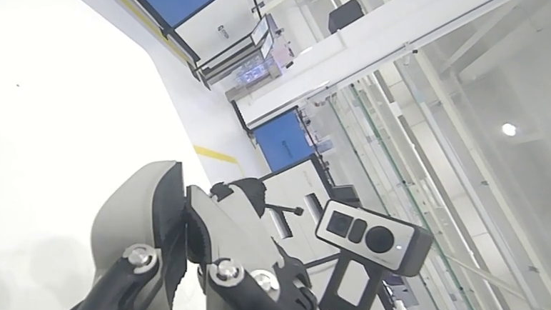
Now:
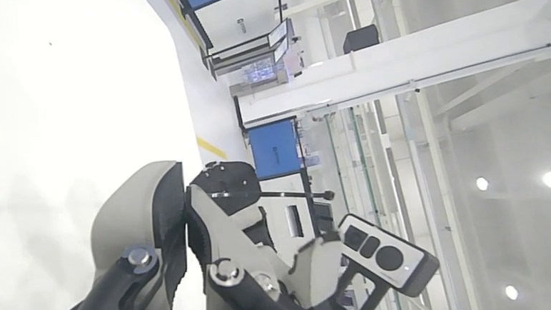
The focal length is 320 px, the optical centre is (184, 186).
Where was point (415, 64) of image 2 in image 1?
[406, 27]
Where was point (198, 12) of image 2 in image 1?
[178, 30]
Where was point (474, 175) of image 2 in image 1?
[499, 122]
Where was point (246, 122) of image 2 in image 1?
[249, 123]
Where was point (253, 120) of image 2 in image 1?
[255, 119]
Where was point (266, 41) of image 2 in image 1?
[250, 40]
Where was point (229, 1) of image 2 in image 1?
[206, 12]
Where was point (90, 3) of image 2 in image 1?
[54, 40]
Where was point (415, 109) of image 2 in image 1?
[417, 71]
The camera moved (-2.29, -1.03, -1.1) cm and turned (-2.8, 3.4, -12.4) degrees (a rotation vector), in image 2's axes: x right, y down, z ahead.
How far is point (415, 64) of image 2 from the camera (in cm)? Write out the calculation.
In image 1: (406, 27)
Lens distortion: small
Without the rotation = (406, 27) rotated by (2.8, -3.4, 12.4) degrees = (413, 63)
Shift in x = 413 - 415 = -2 px, too small to triangulate
Depth by eye ≈ 335.2 cm
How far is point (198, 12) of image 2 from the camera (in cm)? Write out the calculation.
In image 1: (178, 30)
Lens distortion: small
Without the rotation = (178, 30) rotated by (2.8, -3.4, 12.4) degrees = (195, 11)
Shift in x = 195 - 198 = -3 px, too small to triangulate
Depth by eye ≈ 309.6 cm
